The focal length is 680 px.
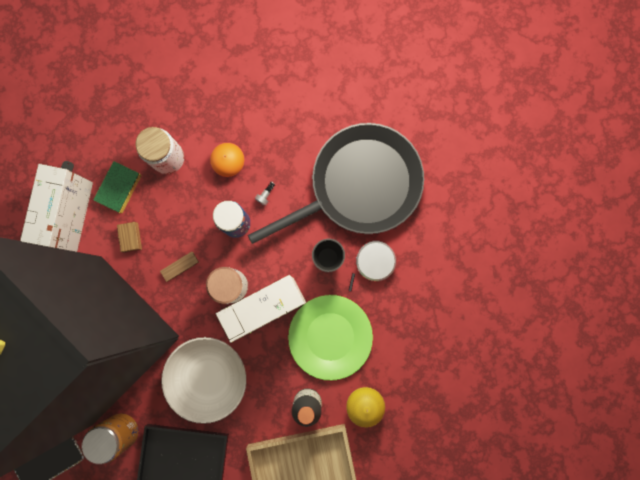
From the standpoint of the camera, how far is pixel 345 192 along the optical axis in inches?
59.11

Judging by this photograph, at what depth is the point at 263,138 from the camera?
1.516 meters

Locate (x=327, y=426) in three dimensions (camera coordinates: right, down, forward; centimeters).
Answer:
(1.6, 40.1, 146.3)

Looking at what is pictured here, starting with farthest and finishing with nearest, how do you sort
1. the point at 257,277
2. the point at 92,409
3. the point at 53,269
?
the point at 257,277 > the point at 92,409 > the point at 53,269

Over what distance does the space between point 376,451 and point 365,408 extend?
13.0 cm

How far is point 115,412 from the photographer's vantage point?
146.5cm

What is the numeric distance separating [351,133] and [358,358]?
19.21 inches

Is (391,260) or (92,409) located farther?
(391,260)

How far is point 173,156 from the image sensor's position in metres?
1.415

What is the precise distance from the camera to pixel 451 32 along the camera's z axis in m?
1.536

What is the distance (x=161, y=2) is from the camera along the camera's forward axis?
1542 millimetres

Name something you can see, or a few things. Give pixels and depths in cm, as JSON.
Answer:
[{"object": "phone", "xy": [51, 462], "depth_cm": 144.9}, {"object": "pan", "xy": [362, 181], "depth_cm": 150.4}]

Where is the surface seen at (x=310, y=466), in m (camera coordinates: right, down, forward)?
(-0.020, 0.483, 1.453)

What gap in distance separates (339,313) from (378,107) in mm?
466

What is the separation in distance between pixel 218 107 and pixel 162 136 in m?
0.195

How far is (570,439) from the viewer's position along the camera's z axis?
1461mm

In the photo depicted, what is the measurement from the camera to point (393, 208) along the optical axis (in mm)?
1498

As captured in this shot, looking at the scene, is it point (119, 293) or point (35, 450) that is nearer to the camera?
point (35, 450)
